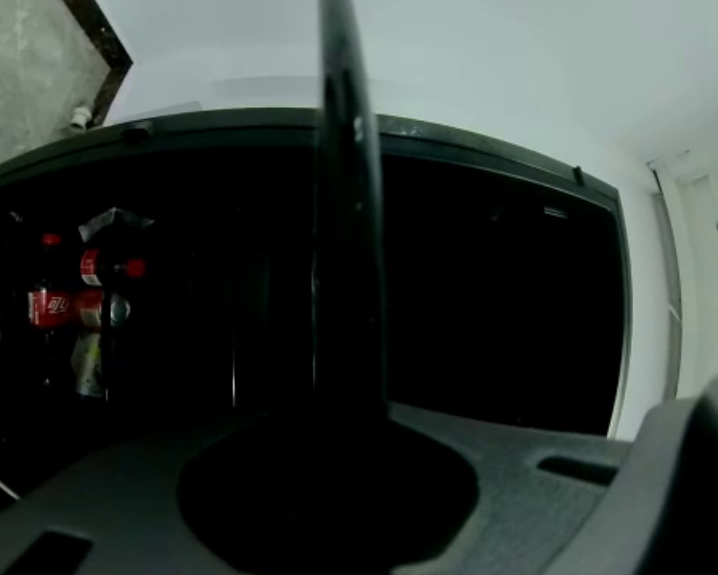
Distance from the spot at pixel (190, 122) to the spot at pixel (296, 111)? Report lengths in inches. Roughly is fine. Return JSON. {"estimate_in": 3}
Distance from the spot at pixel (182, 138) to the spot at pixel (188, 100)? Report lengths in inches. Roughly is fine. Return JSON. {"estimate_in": 24}
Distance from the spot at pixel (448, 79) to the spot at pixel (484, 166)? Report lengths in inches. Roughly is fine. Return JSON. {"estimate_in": 28}
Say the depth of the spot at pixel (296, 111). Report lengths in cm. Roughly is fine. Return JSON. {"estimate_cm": 14}
